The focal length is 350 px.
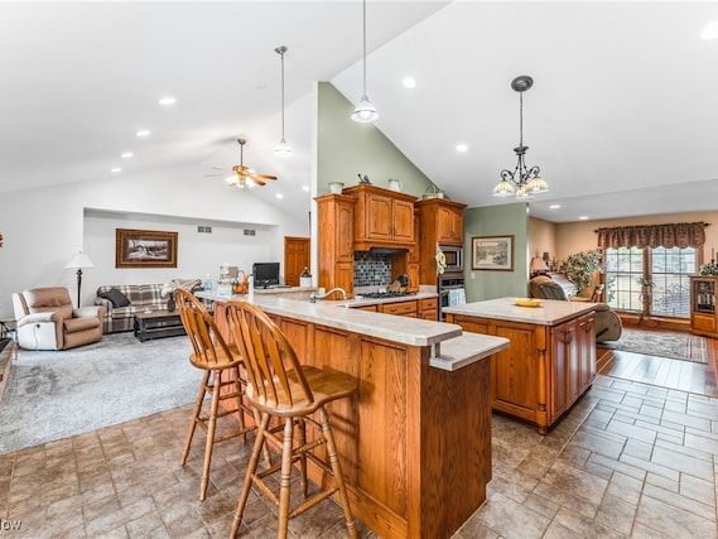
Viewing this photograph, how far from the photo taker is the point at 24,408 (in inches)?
121

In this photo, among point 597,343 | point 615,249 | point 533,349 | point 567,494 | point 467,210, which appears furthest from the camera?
point 615,249

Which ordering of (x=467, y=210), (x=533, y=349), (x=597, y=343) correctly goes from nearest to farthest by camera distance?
(x=533, y=349), (x=597, y=343), (x=467, y=210)

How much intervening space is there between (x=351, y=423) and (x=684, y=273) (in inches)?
343

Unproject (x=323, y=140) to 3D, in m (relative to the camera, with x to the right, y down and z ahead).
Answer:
(-0.49, -1.78, 4.79)

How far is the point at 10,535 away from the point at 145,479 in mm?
577

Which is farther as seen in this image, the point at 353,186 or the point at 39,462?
the point at 353,186

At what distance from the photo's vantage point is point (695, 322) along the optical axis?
6.15 meters

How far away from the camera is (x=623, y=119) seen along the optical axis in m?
3.99

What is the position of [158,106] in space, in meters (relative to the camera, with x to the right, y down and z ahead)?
(-2.06, -1.67, 3.53)

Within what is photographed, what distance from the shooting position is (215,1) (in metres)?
2.20

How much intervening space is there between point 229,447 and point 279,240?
7.37 meters

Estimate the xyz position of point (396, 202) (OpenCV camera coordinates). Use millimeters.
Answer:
(560, -996, 5152)

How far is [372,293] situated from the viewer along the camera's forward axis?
5.11 metres

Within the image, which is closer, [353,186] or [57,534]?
[57,534]

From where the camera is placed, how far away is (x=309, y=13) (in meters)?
2.79

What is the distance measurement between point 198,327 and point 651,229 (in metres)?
9.03

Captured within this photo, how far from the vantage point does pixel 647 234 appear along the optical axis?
7.46 m

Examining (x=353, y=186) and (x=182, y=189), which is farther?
(x=182, y=189)

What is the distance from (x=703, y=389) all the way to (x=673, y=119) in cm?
286

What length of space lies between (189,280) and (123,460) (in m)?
6.09

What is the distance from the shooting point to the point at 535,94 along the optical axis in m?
4.03

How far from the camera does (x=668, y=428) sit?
272 centimetres
